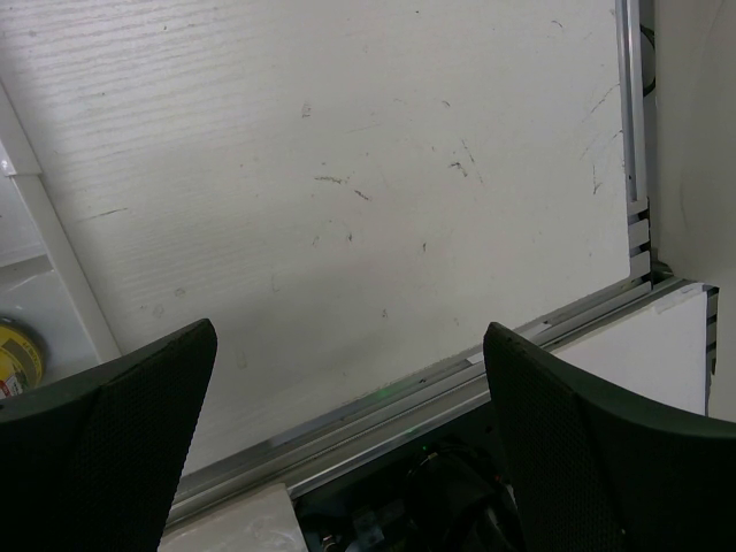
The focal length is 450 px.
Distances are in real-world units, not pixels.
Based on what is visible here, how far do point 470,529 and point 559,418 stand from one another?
176mm

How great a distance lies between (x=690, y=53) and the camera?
0.360m

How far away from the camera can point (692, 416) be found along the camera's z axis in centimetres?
7.7

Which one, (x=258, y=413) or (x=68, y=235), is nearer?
(x=68, y=235)

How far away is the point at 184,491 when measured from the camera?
270 millimetres

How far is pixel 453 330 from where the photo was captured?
1.035 feet

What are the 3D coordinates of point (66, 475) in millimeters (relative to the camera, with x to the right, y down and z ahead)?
(-52, 33, 76)

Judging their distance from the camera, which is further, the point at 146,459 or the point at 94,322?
the point at 94,322

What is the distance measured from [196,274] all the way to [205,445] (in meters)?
0.104

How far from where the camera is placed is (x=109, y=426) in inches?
3.50

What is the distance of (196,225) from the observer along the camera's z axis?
0.237m

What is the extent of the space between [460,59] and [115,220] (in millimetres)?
216

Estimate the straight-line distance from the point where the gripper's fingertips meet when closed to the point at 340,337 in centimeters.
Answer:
13.6

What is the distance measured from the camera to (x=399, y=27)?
254 mm

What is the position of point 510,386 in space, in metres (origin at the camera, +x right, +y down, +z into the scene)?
(0.039, 0.028, 0.122)

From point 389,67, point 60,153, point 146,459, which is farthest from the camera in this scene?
point 389,67

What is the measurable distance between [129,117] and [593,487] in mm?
236

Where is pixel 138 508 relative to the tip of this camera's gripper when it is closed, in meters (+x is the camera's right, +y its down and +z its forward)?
(-0.046, 0.034, -0.049)

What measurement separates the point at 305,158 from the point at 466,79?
114 mm

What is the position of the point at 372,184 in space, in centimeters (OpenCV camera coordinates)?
(0.2, -5.9, 26.9)

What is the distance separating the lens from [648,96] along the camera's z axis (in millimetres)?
353

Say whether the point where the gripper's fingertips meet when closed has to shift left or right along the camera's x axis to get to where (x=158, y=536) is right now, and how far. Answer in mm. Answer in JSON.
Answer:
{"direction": "left", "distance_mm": 46}

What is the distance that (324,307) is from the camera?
0.275 meters

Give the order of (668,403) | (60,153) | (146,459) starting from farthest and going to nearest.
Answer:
(668,403) → (60,153) → (146,459)

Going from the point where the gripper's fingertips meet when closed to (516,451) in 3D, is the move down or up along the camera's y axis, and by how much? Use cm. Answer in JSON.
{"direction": "down", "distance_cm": 2.7}

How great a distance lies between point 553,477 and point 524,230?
249 mm
